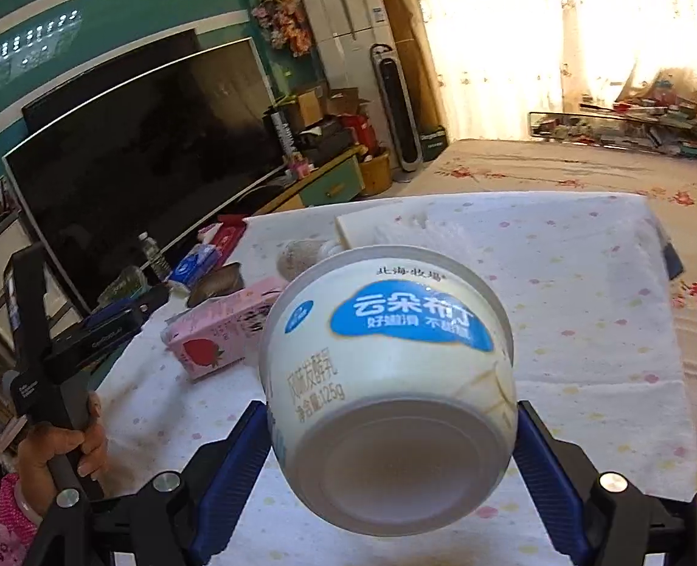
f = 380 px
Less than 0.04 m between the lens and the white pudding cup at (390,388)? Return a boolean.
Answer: False
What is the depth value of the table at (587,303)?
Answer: 0.26 m.
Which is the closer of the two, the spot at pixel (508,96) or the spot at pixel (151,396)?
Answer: The spot at pixel (151,396).
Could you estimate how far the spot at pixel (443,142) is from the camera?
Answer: 2.60 m.
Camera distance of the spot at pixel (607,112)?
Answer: 1.79 m.
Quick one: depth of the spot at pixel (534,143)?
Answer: 2.04 m.
